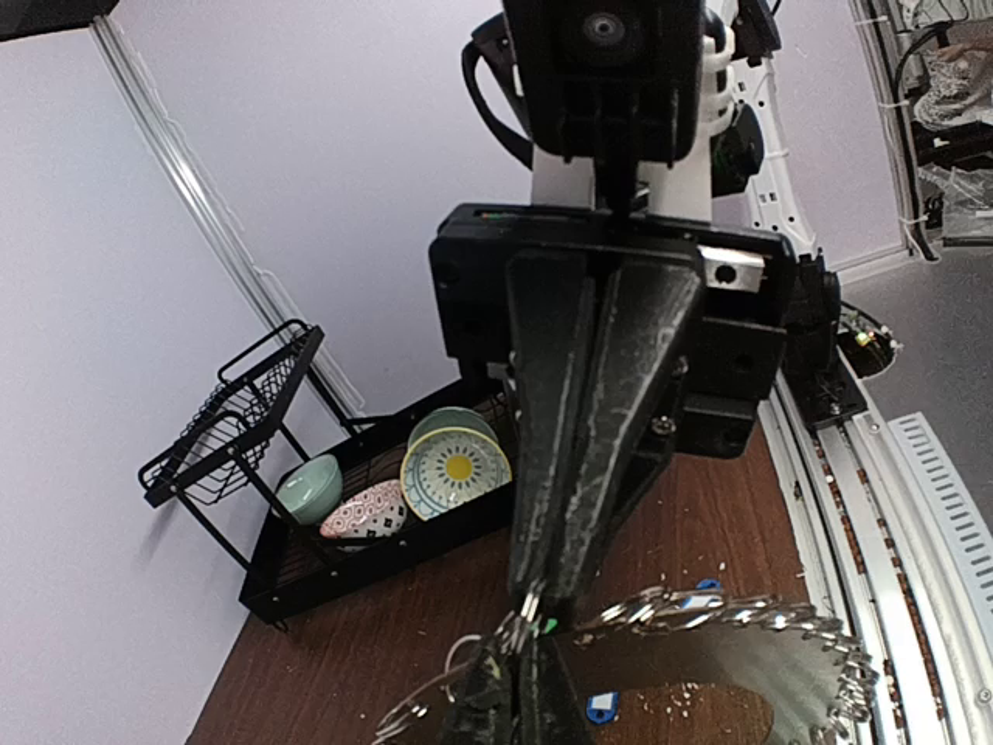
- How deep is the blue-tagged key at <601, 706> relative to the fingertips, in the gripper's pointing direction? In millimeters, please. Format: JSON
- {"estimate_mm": 147}
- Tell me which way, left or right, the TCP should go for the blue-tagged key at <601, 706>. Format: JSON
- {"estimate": "right"}
